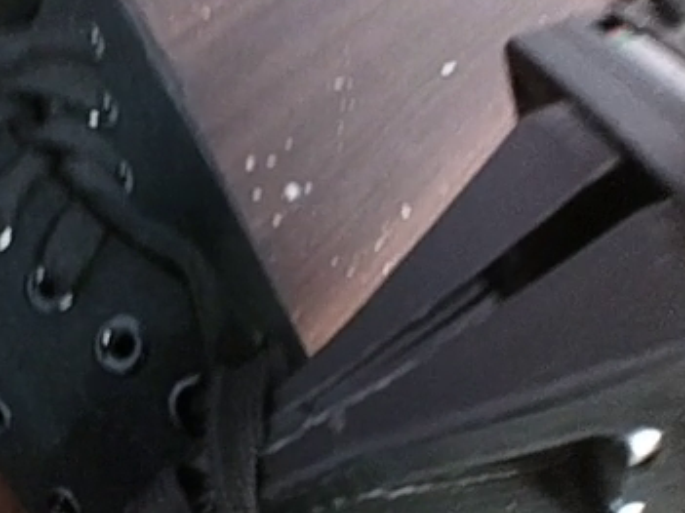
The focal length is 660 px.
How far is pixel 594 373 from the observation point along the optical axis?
64 mm

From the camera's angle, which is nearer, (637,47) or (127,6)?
(637,47)

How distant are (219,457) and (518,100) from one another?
3.03 inches

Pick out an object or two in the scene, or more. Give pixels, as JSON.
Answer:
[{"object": "laces", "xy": [53, 172]}]

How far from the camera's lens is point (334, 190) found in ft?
0.685

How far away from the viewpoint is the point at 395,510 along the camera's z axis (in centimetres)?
9.2

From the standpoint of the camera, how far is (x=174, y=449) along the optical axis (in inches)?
4.03

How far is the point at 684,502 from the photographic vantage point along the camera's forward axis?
0.265 ft

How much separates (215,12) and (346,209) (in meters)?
0.078

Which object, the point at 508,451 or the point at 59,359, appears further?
the point at 59,359

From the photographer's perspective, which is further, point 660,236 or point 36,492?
point 36,492

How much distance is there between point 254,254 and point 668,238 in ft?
0.329

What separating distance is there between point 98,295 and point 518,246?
0.227 feet

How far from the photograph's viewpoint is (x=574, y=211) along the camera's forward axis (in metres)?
0.079

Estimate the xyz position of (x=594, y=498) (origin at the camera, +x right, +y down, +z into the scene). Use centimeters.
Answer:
(3.9, 3.6, 9.2)

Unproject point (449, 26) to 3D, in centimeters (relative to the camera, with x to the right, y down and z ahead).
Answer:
(4.8, -10.0, 27.2)

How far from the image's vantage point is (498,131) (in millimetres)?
268

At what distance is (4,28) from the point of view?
114mm
